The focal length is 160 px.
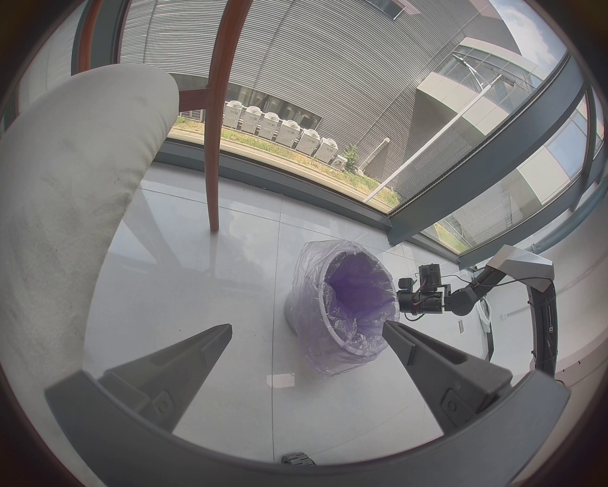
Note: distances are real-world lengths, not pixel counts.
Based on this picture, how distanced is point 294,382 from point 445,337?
41.80 inches

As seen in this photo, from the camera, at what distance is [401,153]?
547 mm

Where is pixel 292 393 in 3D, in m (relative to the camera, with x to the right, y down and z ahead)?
(-0.036, 0.405, 0.352)

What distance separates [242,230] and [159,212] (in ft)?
0.899

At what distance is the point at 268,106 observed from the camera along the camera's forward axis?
1.376ft

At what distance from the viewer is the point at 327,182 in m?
0.695

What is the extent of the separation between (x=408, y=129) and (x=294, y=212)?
0.534m

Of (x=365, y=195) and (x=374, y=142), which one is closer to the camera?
(x=374, y=142)

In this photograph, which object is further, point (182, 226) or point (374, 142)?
point (374, 142)

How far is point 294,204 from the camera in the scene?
65.3 centimetres

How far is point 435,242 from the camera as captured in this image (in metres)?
1.149

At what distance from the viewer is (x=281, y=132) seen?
50.2 centimetres

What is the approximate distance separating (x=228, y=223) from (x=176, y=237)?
162mm

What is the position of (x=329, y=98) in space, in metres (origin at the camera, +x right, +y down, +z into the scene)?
(0.075, -0.449, 0.401)

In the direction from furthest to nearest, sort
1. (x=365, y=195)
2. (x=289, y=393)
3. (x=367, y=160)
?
(x=365, y=195) > (x=367, y=160) > (x=289, y=393)

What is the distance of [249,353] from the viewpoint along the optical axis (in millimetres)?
359

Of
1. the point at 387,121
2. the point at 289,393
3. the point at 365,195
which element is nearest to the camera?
the point at 289,393

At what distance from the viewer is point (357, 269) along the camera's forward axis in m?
0.382

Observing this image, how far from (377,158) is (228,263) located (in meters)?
0.662

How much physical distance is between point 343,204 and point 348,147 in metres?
0.253

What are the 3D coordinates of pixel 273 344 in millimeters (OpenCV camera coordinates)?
(-85, 268, 396)

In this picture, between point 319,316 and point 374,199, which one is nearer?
point 319,316

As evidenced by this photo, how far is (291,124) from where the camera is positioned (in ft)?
1.571
